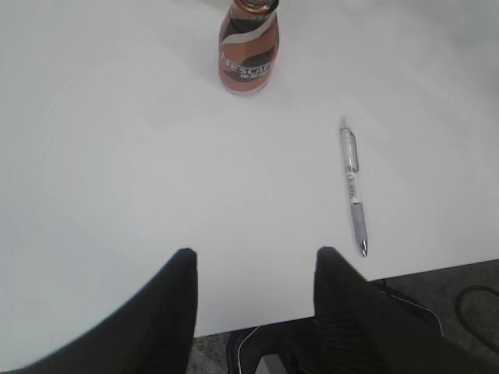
Question: From the tips of the fingers, how far forward along the approach axis is the coffee bottle @ column 248, row 40? Roughly is fine.
Answer: 25 cm.

Question: does the pen @ column 348, row 144 fall within 44 cm of gripper tips
True or false?
Answer: True.

Question: does the gripper's pointing line pass within 3.1 cm of the coffee bottle @ column 248, row 40
True or false?
Answer: False.

